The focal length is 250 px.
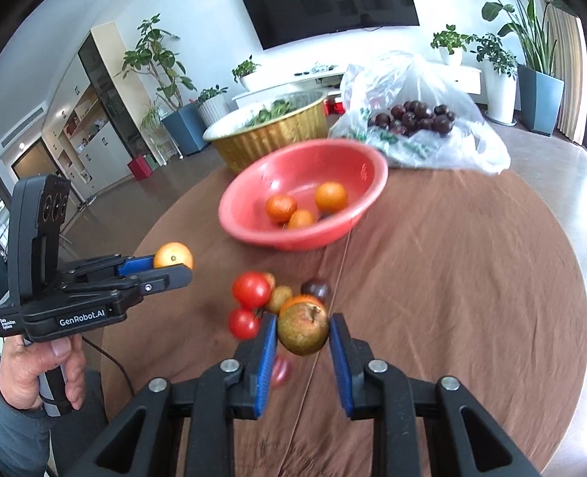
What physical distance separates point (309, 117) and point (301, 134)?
3.2 cm

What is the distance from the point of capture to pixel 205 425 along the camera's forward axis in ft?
0.158

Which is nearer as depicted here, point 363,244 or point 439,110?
point 363,244

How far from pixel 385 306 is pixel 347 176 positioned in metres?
0.182

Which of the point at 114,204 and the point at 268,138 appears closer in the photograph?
the point at 268,138

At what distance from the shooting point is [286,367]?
17.0 cm

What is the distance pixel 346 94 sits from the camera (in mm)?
334

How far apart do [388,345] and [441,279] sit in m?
0.080

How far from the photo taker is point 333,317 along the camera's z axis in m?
0.113

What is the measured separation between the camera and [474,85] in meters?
1.152

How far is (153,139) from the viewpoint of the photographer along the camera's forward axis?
243.3cm

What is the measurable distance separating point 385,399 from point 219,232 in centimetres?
32.4

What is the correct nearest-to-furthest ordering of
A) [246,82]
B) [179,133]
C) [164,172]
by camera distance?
[246,82]
[179,133]
[164,172]

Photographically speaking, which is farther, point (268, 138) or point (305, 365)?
point (268, 138)

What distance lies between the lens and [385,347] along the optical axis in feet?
0.544

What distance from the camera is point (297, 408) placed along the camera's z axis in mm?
152

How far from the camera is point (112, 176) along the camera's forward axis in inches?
121.36

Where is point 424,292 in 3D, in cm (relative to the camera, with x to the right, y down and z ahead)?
(11.5, 4.6, 18.7)

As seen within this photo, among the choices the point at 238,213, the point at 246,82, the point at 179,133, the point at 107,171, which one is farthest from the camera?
the point at 107,171

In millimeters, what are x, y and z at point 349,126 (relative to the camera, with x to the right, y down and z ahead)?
(86, -178, 350)

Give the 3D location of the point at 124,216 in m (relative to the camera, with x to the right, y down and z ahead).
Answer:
(-1.720, -0.264, 2.048)

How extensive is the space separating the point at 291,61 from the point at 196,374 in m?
2.319

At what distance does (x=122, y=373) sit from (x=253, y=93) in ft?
7.035
